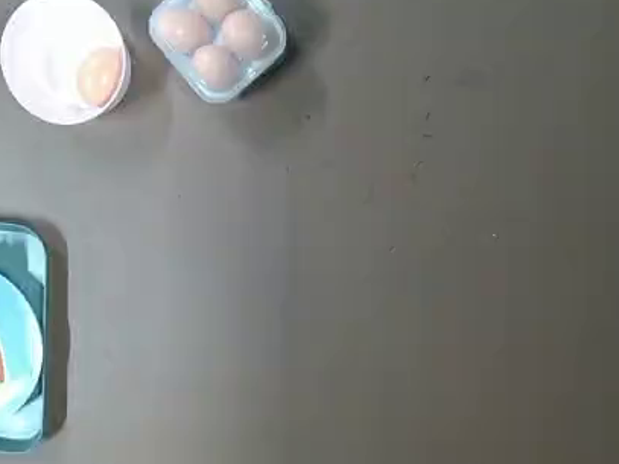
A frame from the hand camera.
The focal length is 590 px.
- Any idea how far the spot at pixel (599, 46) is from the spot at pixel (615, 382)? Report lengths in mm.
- 339 mm.
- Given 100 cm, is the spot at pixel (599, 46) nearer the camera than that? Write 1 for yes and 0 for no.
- 1
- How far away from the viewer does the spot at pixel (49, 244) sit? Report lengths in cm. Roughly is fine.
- 63 cm.
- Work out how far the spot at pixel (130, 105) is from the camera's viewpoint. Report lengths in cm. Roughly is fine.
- 61 cm.
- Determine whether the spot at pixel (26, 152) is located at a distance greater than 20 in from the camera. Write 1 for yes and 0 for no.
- 1
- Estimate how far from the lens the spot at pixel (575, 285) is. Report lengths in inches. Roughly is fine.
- 23 in.
